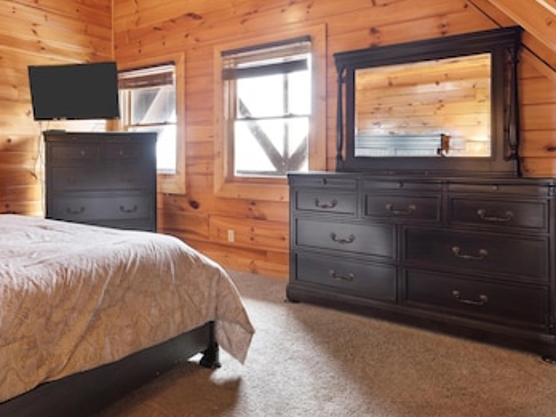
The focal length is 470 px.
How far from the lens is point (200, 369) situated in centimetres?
241

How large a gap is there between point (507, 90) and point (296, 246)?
1.68m

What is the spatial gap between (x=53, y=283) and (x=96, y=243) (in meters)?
0.43

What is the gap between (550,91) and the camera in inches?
124

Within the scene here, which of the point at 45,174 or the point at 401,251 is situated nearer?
the point at 401,251

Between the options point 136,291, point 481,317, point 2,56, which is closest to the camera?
point 136,291

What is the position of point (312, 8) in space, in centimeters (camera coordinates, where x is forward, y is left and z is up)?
(390, -27, 167)

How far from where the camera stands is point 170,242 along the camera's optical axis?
220cm

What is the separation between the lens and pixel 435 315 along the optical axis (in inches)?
123

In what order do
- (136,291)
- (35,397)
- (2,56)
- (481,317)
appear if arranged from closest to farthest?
1. (35,397)
2. (136,291)
3. (481,317)
4. (2,56)

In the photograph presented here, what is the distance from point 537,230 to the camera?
2.83 metres

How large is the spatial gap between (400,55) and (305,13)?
3.18 feet

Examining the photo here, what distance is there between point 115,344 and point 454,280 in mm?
2064

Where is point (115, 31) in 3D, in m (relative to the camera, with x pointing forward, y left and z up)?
(4.98, 1.85, 2.03)

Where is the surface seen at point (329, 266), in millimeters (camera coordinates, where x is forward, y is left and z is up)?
(3420, -326, -382)

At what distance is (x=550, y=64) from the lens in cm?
301

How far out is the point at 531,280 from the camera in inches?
113

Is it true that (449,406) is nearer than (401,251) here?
Yes

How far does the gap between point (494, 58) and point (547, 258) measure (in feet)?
4.09

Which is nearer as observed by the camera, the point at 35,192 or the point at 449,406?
the point at 449,406

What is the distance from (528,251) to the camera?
287cm

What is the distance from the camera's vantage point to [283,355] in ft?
8.80

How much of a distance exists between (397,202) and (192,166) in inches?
85.9
